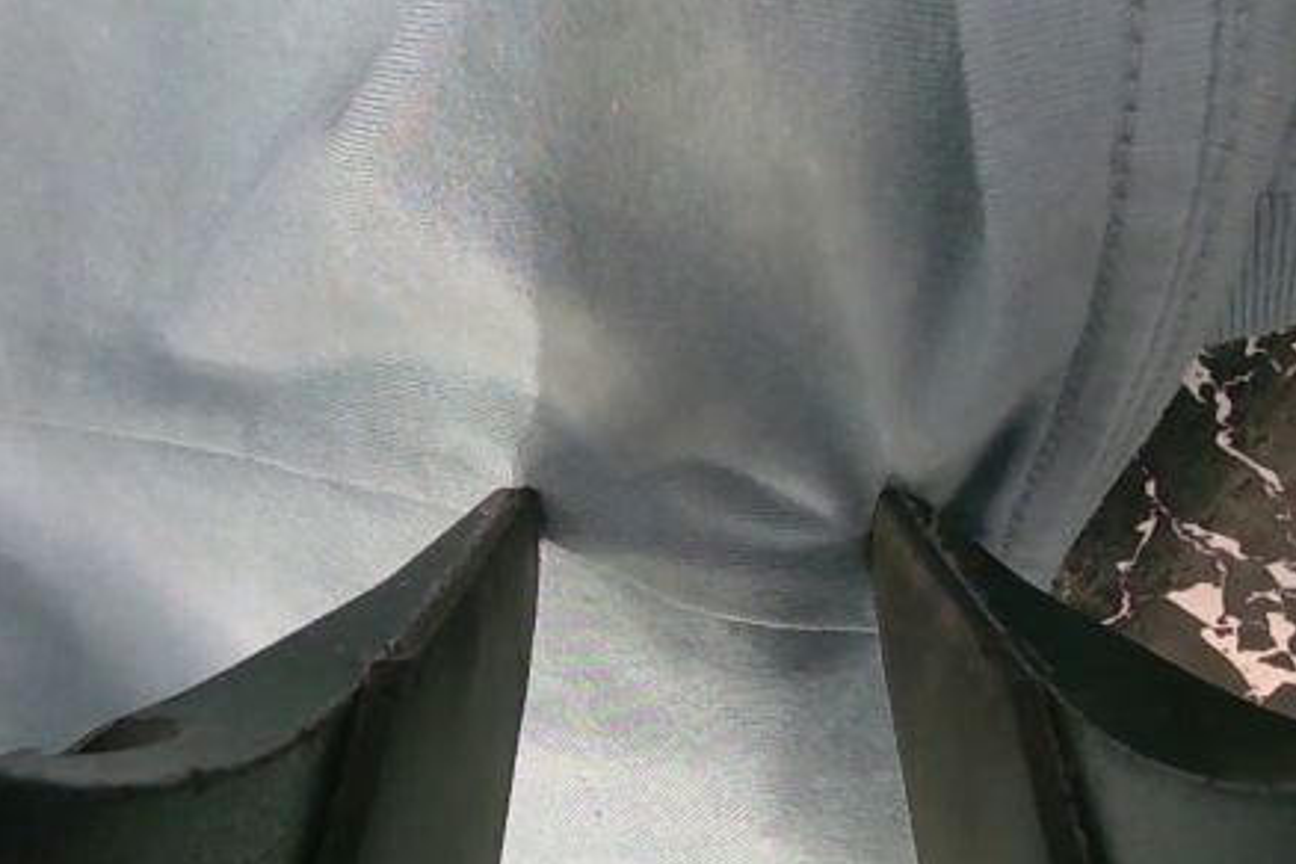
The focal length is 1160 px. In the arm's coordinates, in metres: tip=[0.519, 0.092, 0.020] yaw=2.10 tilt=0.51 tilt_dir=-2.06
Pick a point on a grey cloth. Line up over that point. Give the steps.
Grey cloth: at (332, 102)
Going straight down, the gripper lands at: (702, 515)
Error right in the image ≈ -0.046 m
Error up in the image ≈ 0.051 m
Image right, in the arm's axes = (cos(yaw), sin(yaw)) = (cos(2.10), sin(2.10)) = (-0.505, 0.863)
Image up, in the arm's axes = (-sin(yaw), cos(yaw)) = (-0.863, -0.505)
Move = error right × image right + error up × image up = -0.046 × (-0.505, 0.863) + 0.051 × (-0.863, -0.505) = (-0.021, -0.065) m
New position = tip + move = (0.519, 0.092) + (-0.021, -0.065) = (0.498, 0.027) m
Length of the move = √((-0.021)² + (-0.065)²) = 0.068 m
Already lined up (within 0.02 m)? 0.068 ≥ 0.02, so no
